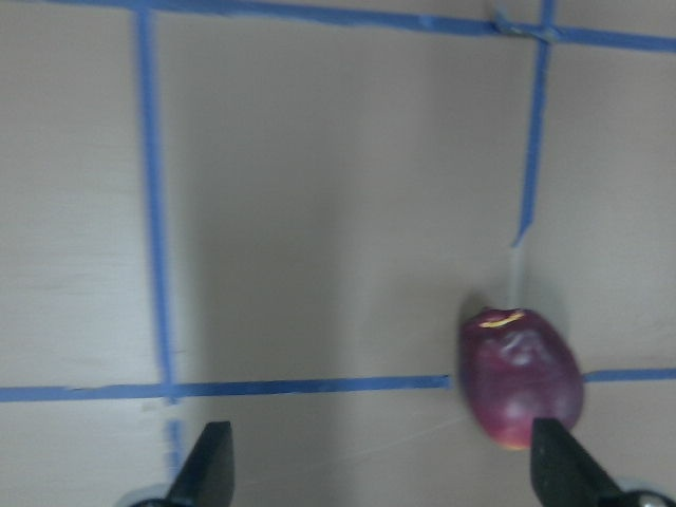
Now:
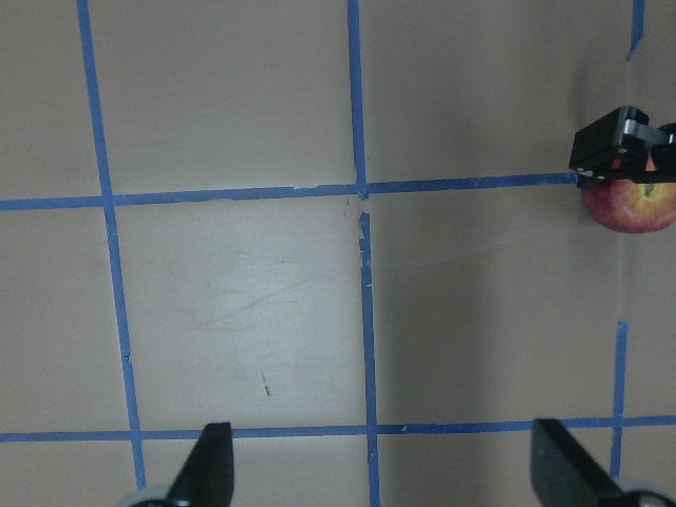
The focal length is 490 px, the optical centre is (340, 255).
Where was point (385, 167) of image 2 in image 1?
[200, 364]
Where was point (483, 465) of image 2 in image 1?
out of view
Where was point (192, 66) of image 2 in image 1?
out of view
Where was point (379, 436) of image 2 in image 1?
out of view
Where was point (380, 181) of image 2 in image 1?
[194, 381]
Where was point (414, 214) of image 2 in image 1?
[240, 423]
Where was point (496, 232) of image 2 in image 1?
[347, 445]
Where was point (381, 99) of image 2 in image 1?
[196, 278]
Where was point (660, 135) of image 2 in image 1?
moved
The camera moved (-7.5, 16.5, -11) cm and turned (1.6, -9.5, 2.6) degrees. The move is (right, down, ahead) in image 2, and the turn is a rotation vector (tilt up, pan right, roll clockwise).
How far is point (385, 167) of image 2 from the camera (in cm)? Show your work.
In image 1: (200, 364)
Lens distortion: small
With the camera's turn undone = (200, 364) rotated by (-1.6, 9.5, -2.6) degrees = (289, 379)
Disparity in y = 379 − 167 = 212 px
Pixels from centre = 379 − 255 = 124 px
Depth = (focal length × move down − pixels from centre × move ahead) / disparity = (490 × 16.5 − 124 × (-11)) / 212 = (8085 − (-1364)) / 212 = 9449 / 212 = 44.6 cm
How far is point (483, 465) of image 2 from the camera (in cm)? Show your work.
In image 1: out of view, so can't triangulate
Estimated depth ≈ 49.1 cm
